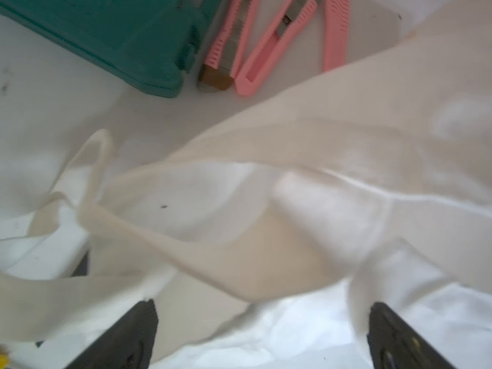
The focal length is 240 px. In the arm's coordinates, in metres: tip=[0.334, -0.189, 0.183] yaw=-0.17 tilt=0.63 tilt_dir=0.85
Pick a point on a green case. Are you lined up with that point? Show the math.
Green case: at (118, 15)
Spot straight below the gripper: (204, 239)
Gap right in the picture ≈ -0.074 m
Gap up in the picture ≈ 0.171 m
Picture right, in the arm's axes = (cos(yaw), sin(yaw)) = (cos(-0.17), sin(-0.17)) = (0.986, -0.169)
Picture up, in the arm's axes = (-sin(yaw), cos(yaw)) = (0.169, 0.986)
Move = gap right · picture right + gap up · picture up = -0.074 · (0.986, -0.169) + 0.171 · (0.169, 0.986) = (-0.044, 0.181) m
New position = tip + move = (0.334, -0.189) + (-0.044, 0.181) = (0.290, -0.008) m
Length of the move = √((-0.044)² + 0.181²) = 0.186 m
Lined up (within 0.02 m)? 0.186 ≥ 0.02, so no
